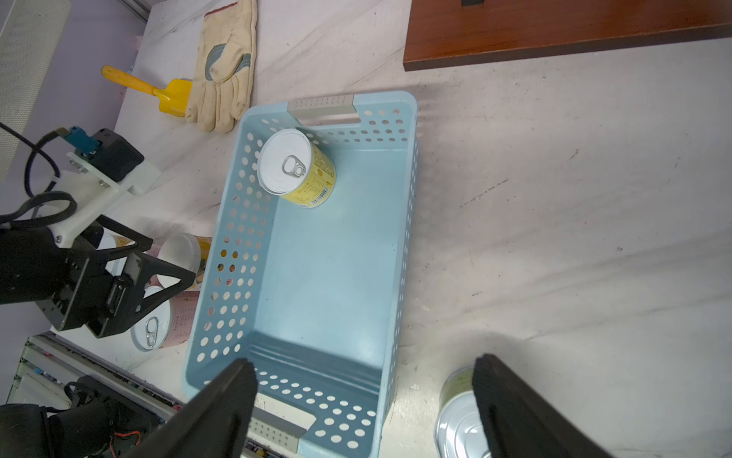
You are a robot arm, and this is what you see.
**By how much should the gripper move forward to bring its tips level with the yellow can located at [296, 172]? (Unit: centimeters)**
About 21.9 centimetres, forward only.

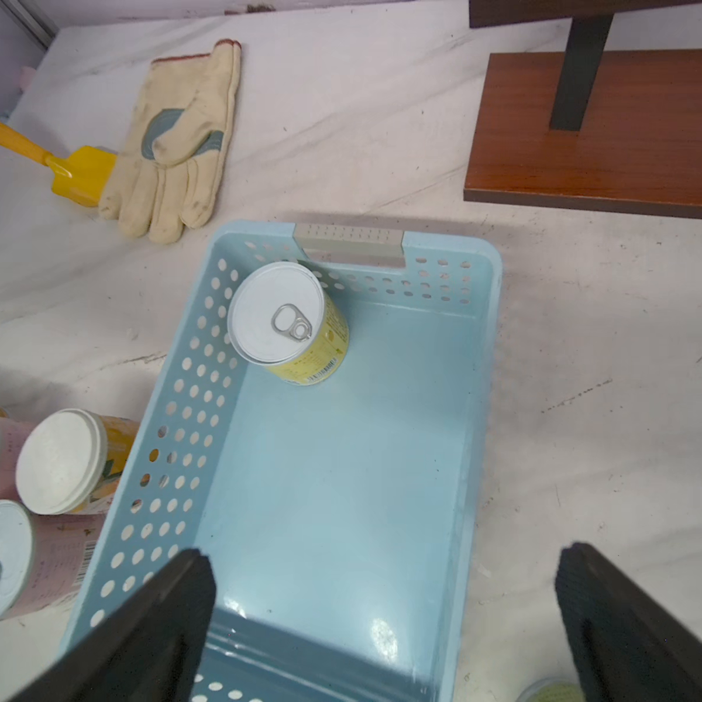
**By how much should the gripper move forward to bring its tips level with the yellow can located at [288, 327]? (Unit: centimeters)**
About 19.1 centimetres, forward only.

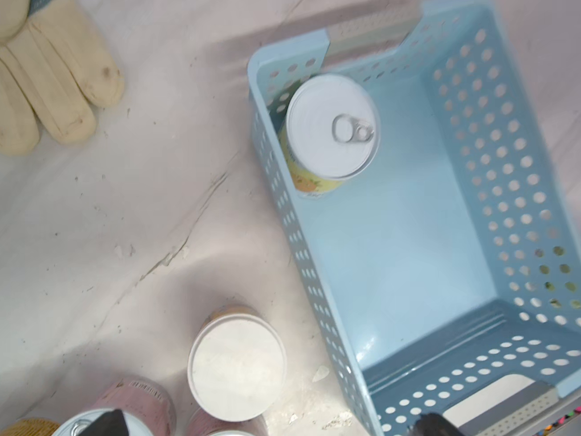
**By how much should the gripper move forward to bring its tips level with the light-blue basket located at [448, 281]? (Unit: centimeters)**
About 20.3 centimetres, forward only.

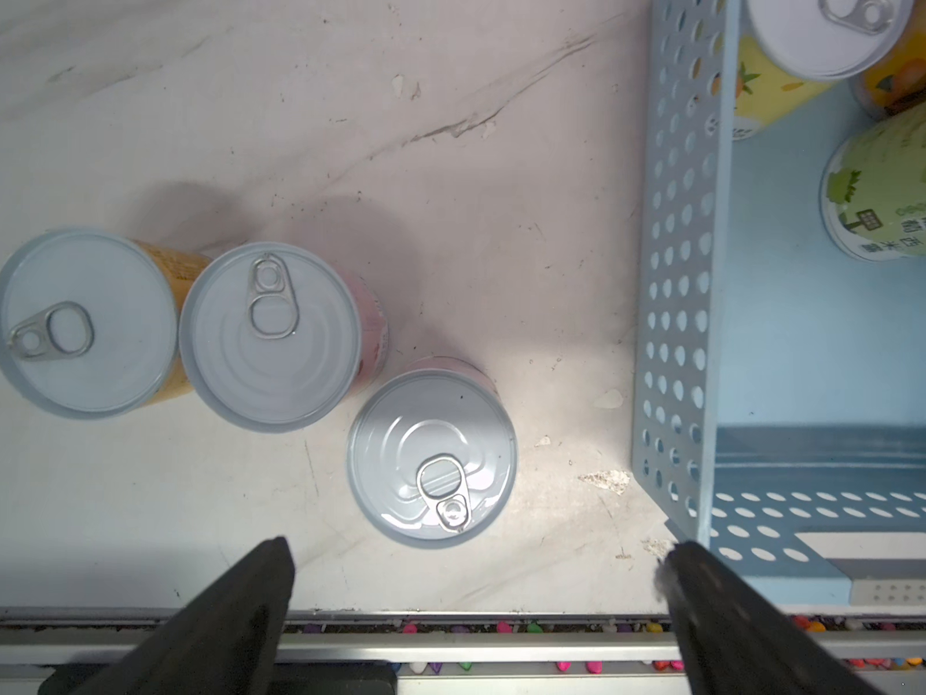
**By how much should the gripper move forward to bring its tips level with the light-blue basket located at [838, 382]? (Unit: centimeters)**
About 14.1 centimetres, forward only.

